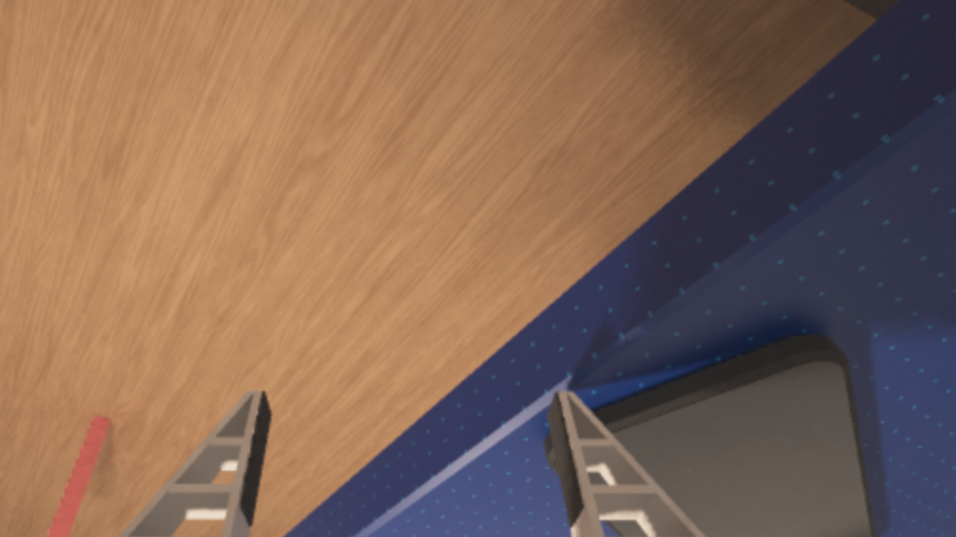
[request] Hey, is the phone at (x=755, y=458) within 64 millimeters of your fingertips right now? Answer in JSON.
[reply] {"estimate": false}
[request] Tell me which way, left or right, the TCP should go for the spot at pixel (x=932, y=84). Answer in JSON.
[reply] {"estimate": "right"}
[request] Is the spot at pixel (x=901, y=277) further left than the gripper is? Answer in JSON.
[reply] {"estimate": false}
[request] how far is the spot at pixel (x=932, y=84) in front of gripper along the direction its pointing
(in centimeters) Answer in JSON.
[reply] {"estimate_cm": 1.6}
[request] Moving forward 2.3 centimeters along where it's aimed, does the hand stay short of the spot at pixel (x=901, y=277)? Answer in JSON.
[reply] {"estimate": false}
